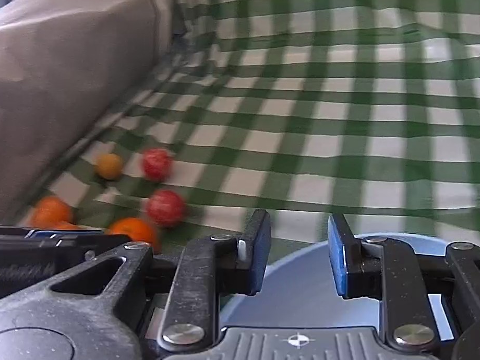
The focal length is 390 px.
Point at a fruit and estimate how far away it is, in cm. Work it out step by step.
Position in the image: (166, 207)
Opposite edges: (149, 197), (183, 220)
Size in pixels = √((183 - 149)² + (220 - 197)²) = 41 px
True size ≈ 3.3 cm
Depth = focal length × true size / size in pixels = 390 × 3.3 / 41 = 31.4 cm
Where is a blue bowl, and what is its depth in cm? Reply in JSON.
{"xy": [304, 291], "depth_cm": 23.9}
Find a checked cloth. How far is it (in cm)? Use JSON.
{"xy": [408, 40], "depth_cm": 49.3}
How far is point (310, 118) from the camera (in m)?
0.42
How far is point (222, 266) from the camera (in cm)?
9.3
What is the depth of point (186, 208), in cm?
32.3
